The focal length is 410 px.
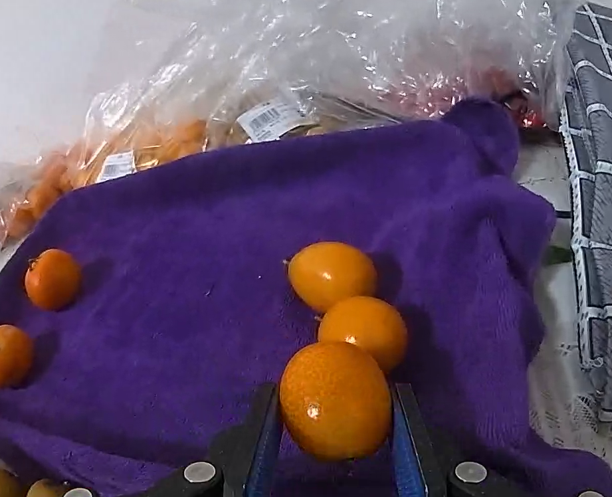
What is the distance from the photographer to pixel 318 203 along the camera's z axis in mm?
245

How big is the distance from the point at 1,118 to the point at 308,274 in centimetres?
52.4

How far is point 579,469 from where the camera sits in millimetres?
84

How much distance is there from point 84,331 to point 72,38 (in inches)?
13.55

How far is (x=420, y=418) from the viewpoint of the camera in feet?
0.302

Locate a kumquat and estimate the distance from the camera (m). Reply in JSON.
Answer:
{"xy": [333, 402], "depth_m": 0.098}

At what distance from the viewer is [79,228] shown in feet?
0.986

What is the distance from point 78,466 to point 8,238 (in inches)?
13.33

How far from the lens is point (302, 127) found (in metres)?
0.296

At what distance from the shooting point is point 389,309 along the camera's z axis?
144 mm

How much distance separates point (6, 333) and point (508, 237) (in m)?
0.275

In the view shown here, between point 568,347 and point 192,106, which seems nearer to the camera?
point 568,347

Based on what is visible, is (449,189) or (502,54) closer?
(449,189)

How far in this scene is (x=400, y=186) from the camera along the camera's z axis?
0.223 m

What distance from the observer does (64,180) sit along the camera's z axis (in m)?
0.399

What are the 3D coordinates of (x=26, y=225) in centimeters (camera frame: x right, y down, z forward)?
(-30.5, -3.3, 37.3)

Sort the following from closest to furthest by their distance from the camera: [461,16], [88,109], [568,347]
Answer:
[568,347], [461,16], [88,109]

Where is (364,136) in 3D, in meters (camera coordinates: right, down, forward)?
(0.035, -0.068, 0.241)
